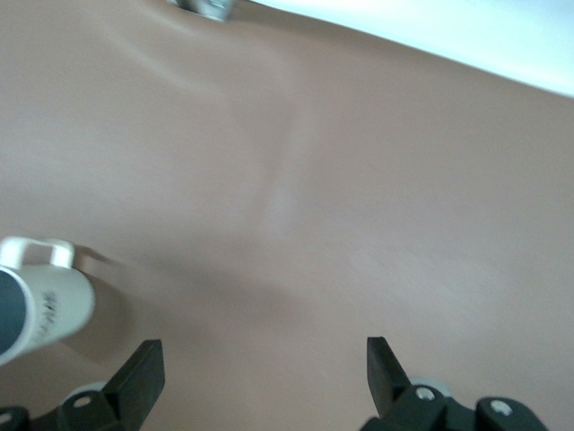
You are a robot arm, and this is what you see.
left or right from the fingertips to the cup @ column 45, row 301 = left
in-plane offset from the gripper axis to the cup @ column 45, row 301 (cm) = 20.2 left, 3.0 down
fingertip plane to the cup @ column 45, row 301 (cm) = 13.8
